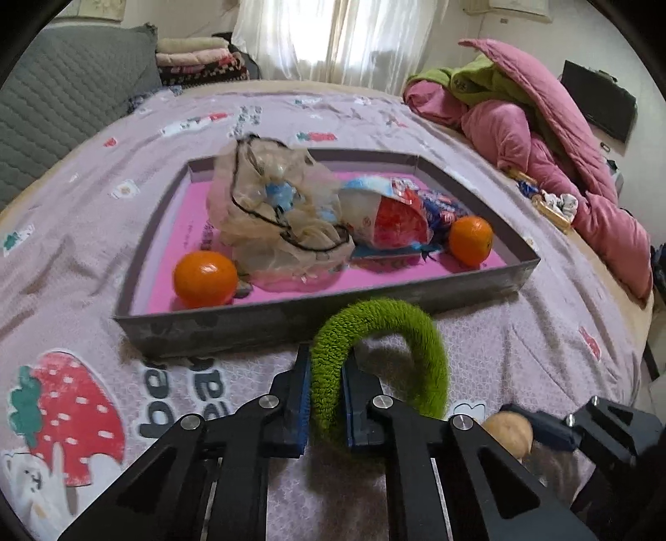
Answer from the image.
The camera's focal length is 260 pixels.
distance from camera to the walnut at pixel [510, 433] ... 85 millimeters
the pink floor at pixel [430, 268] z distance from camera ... 184 millimeters
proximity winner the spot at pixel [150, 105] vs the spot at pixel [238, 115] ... The spot at pixel [238, 115]
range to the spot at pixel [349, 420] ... 74 millimeters
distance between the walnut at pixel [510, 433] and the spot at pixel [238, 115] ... 636 millimeters
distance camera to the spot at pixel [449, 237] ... 185 millimeters
